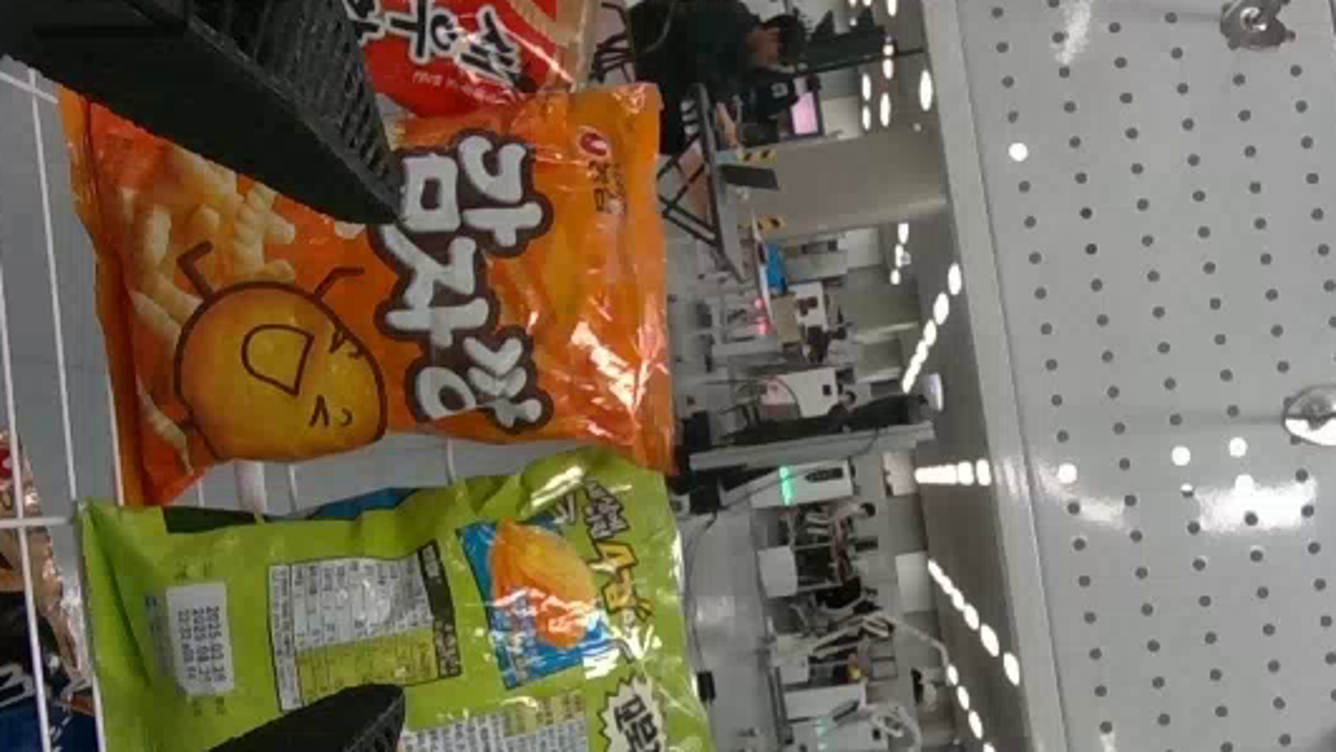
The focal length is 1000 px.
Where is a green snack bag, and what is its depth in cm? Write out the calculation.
Location: (512, 599)
Edges: (104, 697), (681, 633)
Apparent size = √((681 − 104)² + (697 − 633)²) = 581 px
True size ≈ 22.2 cm
Depth = focal length × true size ÷ apparent size = 1000 × 22.2 ÷ 581 = 38.2 cm
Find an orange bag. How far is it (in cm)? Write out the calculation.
Location: (278, 330)
Edges: (99, 298), (662, 274)
Apparent size = √((662 − 99)² + (298 − 274)²) = 564 px
True size ≈ 21.9 cm
Depth = focal length × true size ÷ apparent size = 1000 × 21.9 ÷ 564 = 38.8 cm
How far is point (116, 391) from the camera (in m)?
0.385
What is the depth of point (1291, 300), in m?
0.424
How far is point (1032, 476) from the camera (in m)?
0.433
